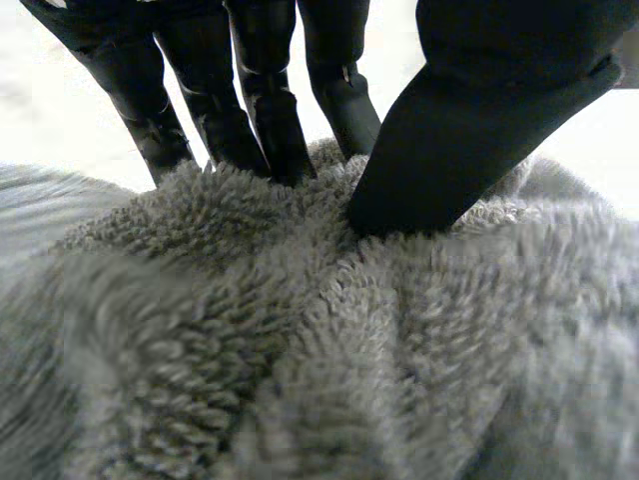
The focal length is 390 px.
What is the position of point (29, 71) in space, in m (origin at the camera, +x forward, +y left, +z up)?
(0.471, 0.353, 0.208)

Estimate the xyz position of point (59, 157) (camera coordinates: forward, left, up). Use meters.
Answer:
(0.514, 0.345, 0.114)

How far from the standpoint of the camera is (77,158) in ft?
1.737

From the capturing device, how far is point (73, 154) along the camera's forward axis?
1.722 feet

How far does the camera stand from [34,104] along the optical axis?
0.482 m

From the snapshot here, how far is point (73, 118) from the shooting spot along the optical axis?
51.6 cm

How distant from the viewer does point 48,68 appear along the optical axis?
0.484 m

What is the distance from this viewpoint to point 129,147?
0.578 metres

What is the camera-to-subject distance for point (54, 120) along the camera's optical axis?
0.501 metres

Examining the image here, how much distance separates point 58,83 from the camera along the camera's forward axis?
0.495 m
